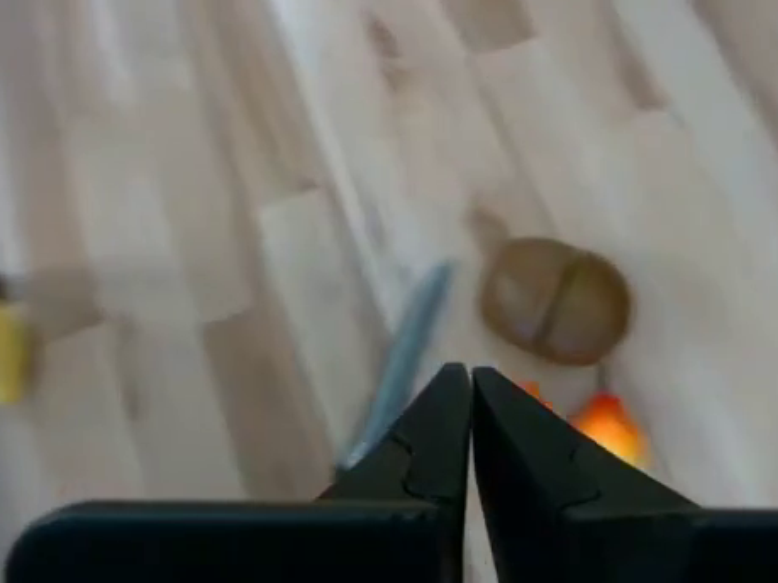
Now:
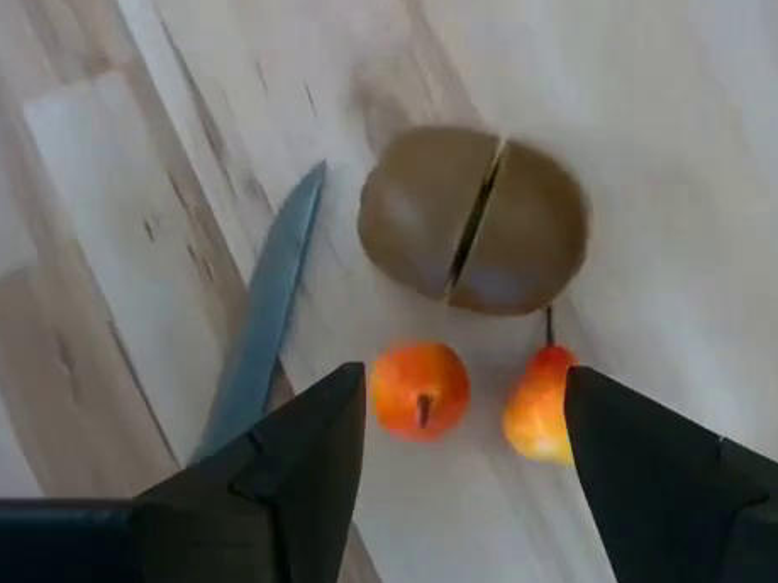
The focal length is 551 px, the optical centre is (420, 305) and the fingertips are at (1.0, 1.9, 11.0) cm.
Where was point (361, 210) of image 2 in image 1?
[480, 291]
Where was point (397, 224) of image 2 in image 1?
[505, 301]
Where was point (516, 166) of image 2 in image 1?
[588, 270]
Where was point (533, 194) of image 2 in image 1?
[597, 286]
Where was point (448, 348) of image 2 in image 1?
[537, 384]
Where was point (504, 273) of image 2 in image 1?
[573, 338]
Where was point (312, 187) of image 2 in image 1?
[438, 275]
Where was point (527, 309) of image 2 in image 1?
[587, 363]
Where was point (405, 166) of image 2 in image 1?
[513, 264]
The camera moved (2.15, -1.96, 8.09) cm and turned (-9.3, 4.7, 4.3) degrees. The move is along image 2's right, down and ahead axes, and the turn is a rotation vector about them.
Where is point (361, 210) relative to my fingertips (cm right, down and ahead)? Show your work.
Match in image 1: (480, 291)
Lens distortion: small
With the camera's turn undone = (480, 291) rotated by (9.3, -4.7, -4.3) degrees = (431, 198)
Parallax in x = 431 - 361 = 70 px
Pixels from centre = 431 - 420 = 11 px
Depth = (focal length * move right - pixels from centre * move ahead) / parallax = (551 * 2.15 - 11 * 8.09) / 70 = (1184.65 - 88.99) / 70 = 1095.66 / 70 = 15.7 cm
Right of the camera = (x - centre x) * depth / focal length = (361 - 420) * 15.7 / 551 = -1.7 cm
Down from the camera = (y - centre y) * depth / focal length = (210 - 305) * 15.7 / 551 = -2.7 cm
From the fingertips = (right, down, depth) - fingertips = (-1.7, -2.7, 15.7) - (1.0, 1.9, 11.0) = (-2.7, -4.6, 4.7) cm
Between the fingers? no
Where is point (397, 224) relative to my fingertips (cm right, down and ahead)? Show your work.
Match in image 1: (505, 301)
Lens distortion: small
With the camera's turn undone = (505, 301) rotated by (9.3, -4.7, -4.3) degrees = (456, 206)
Parallax in x = 456 - 397 = 59 px
Pixels from centre = 456 - 420 = 36 px
Depth = (focal length * move right - pixels from centre * move ahead) / parallax = (551 * 2.15 - 36 * 8.09) / 59 = (1184.65 - 291.24) / 59 = 893.41 / 59 = 15.1 cm
Right of the camera = (x - centre x) * depth / focal length = (397 - 420) * 15.1 / 551 = -0.6 cm
Down from the camera = (y - centre y) * depth / focal length = (224 - 305) * 15.1 / 551 = -2.2 cm
From the fingertips = (right, down, depth) - fingertips = (-0.6, -2.2, 15.1) - (1.0, 1.9, 11.0) = (-1.6, -4.1, 4.1) cm
Between the fingers? no
